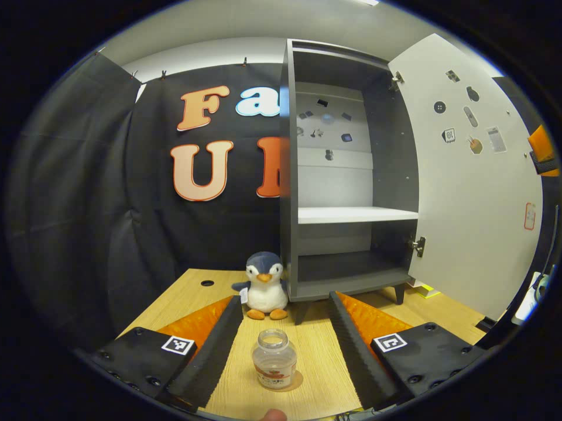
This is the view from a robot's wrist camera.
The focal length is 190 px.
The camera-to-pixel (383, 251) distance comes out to 22.8 inches.
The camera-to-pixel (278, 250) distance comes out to 33.3 inches.
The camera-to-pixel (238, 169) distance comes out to 31.8 inches.
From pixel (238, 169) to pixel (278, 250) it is 18.0 inches.
